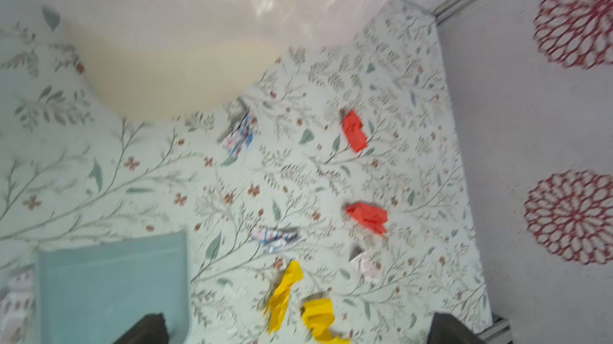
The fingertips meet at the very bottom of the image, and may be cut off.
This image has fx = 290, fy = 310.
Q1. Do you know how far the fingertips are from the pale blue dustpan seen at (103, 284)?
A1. My estimate: 27.1 centimeters.

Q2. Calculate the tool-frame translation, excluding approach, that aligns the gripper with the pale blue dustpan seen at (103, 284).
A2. Go 18.7 centimeters left and 13.4 centimeters down.

